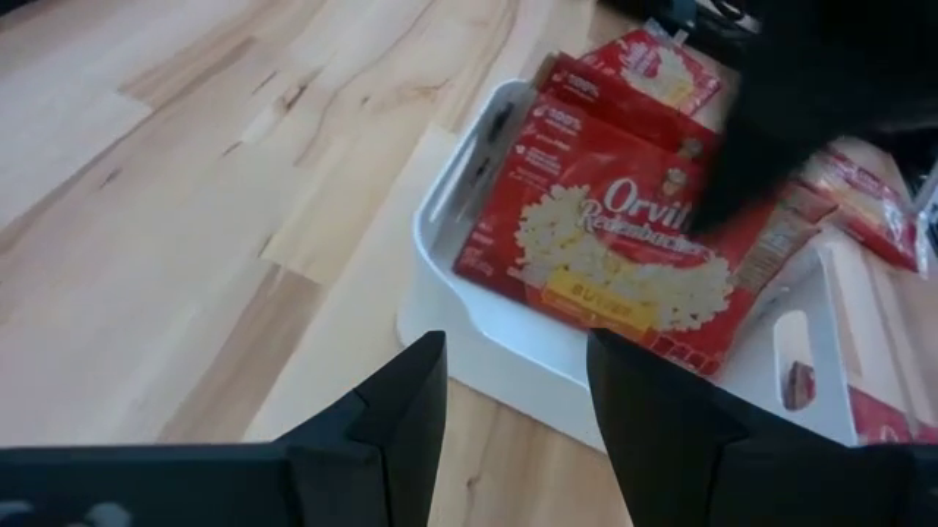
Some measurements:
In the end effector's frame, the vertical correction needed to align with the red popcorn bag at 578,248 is 1 inch down.
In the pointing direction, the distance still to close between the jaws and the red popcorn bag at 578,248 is 6 inches.
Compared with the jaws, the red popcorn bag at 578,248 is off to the right.
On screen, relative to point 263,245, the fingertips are lower.
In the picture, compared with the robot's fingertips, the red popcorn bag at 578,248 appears higher.
